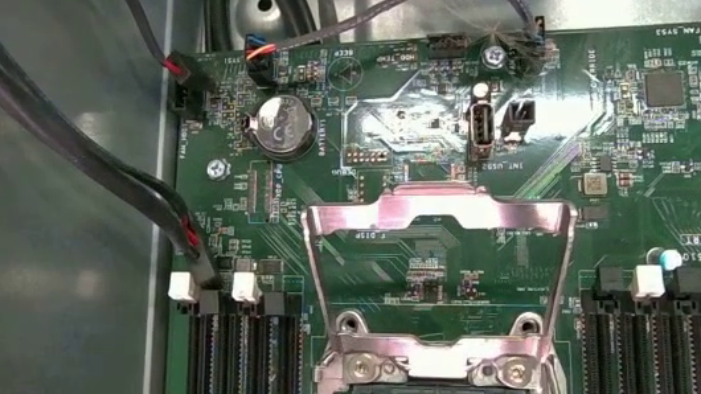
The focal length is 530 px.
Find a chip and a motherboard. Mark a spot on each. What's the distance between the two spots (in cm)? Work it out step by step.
Chip: at (664, 86), depth ≈ 16.4 cm
Motherboard: at (640, 127), depth ≈ 16.3 cm
Gap in the image plane ≈ 1.5 cm
Depth gap = 16.4 - 16.3 = 0.1 cm
Straight-line distance = √(gap in the image plane² + depth gap²) = √(1.5² + 0.1²) = 1.5 cm
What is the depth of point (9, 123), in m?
0.116
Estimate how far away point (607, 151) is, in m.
0.164
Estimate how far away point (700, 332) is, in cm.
14.7
